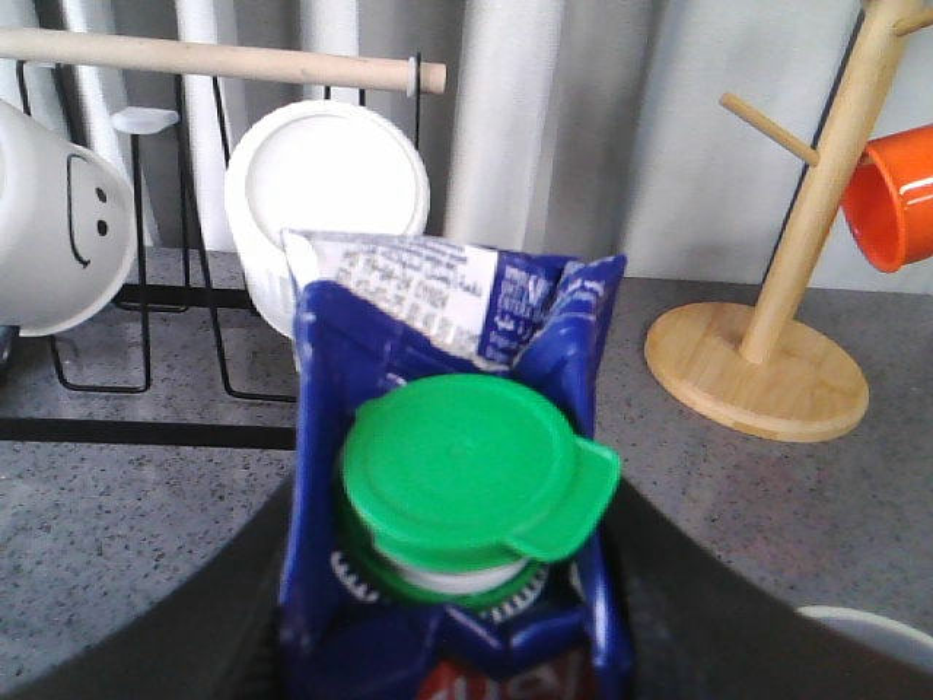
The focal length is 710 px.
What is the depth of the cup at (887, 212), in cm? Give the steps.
Real span: about 7.3 cm
Opposite edges: (887, 136), (887, 271)
Span in the image = 271 - 136 = 135 px
Depth = focal length * real span / span in the image = 710 * 7.3 / 135 = 38.4 cm
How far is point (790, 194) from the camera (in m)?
0.51
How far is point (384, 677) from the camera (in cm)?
7.8
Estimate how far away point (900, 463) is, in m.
0.39
